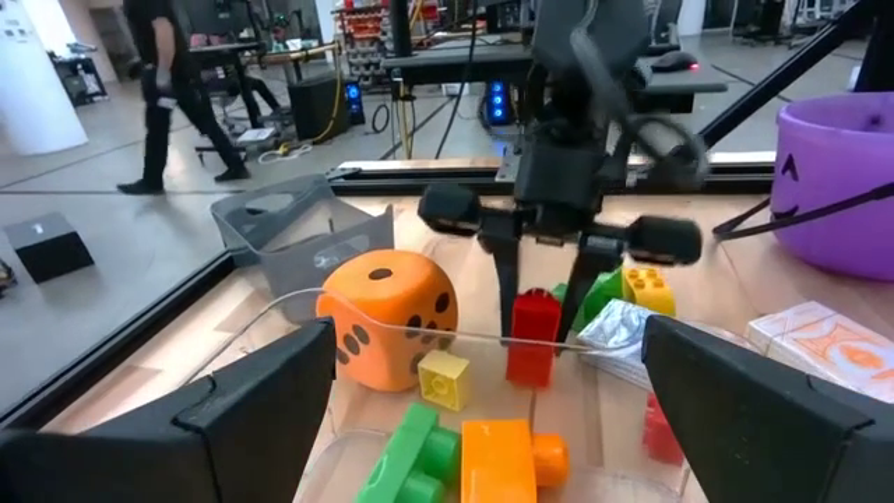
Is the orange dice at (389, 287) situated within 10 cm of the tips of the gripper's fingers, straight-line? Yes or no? no
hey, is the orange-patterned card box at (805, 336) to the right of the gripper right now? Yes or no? yes
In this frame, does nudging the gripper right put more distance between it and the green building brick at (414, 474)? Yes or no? yes
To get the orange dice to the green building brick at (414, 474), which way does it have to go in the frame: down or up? down
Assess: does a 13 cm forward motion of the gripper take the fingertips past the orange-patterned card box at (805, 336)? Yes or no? no
